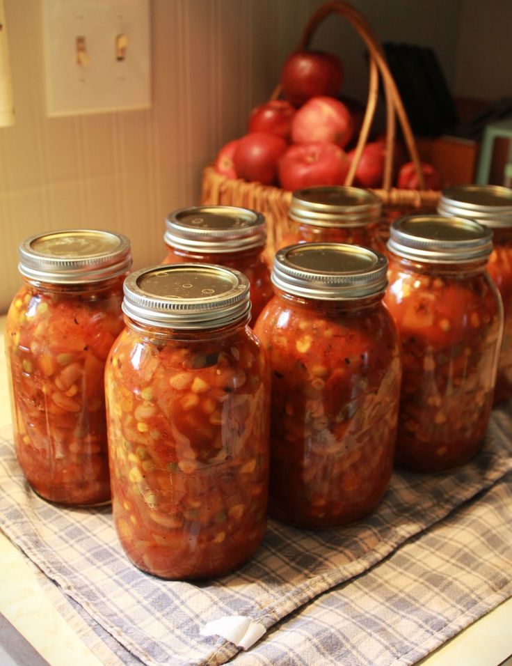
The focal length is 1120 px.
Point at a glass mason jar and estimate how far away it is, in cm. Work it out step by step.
Pixel: (189, 423)
Edge pixels: (186, 264), (189, 576)
Span in the image = √((189 − 186)² + (576 − 264)²) = 312 px
Actual span ≈ 19.0 cm
Depth = focal length × actual span / span in the image = 1120 × 19.0 / 312 = 68.2 cm
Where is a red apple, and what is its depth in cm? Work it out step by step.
Pixel: (312, 166)
Edge pixels: (279, 171), (348, 161)
Span in the image = √((348 − 279)² + (171 − 161)²) = 70 px
Actual span ≈ 6.4 cm
Depth = focal length × actual span / span in the image = 1120 × 6.4 / 70 = 102.4 cm
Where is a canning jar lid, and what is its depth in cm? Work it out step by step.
Pixel: (186, 295)
Edge pixels: (125, 295), (249, 298)
Span in the image = √((249 − 125)² + (298 − 295)²) = 124 px
Actual span ≈ 7.4 cm
Depth = focal length × actual span / span in the image = 1120 × 7.4 / 124 = 66.8 cm
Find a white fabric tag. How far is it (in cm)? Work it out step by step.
Pixel: (235, 630)
Edge pixels: (201, 627), (264, 633)
Span in the image = √((264 − 201)² + (633 − 627)²) = 63 px
Actual span ≈ 3.7 cm
Depth = focal length × actual span / span in the image = 1120 × 3.7 / 63 = 65.8 cm
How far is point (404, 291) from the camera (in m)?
0.80
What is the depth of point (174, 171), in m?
1.11
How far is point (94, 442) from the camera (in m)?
0.76
